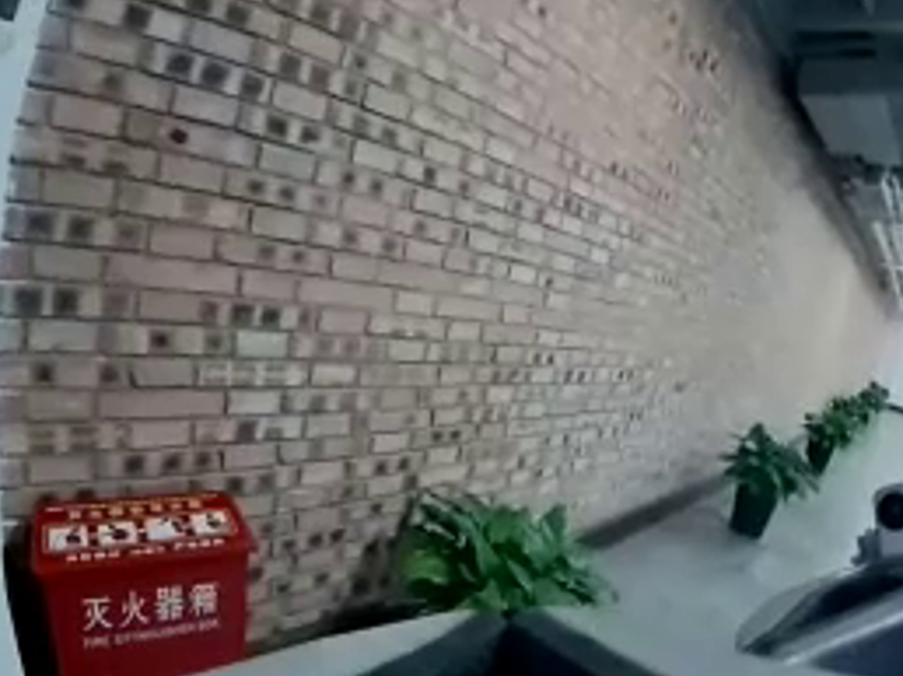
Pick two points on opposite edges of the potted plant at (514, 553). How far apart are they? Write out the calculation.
Actual size ≈ 46.3 cm
Opposite edges: (400, 553), (589, 553)
Size in pixels = 589 - 400 = 189 px
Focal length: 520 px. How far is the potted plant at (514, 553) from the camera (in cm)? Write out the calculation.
Distance from the camera = focal length * actual size / size in pixels = 520 * 46.3 / 189 = 127.4 cm
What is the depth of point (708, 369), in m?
2.797
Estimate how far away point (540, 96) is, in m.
1.406
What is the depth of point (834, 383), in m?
5.421
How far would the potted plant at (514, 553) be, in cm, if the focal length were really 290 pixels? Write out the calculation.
Distance from the camera = focal length * actual size / size in pixels = 290 * 46.3 / 189 = 71.0 cm
